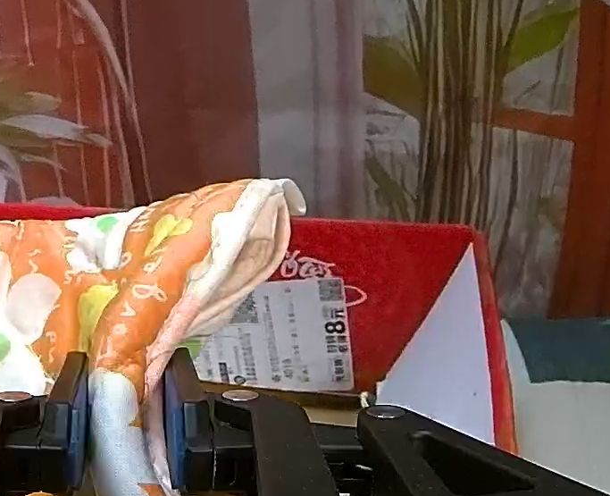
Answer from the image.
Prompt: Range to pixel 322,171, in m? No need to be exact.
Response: Approximately 0.60 m.

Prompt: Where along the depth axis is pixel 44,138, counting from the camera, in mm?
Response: Approximately 618 mm.

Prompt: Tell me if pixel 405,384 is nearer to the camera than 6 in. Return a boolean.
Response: False

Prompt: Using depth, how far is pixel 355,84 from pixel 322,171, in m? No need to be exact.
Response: Approximately 0.09 m.

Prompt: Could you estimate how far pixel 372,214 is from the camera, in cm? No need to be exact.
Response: Approximately 62 cm.

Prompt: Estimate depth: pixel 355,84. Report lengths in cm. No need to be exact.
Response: Approximately 56 cm.

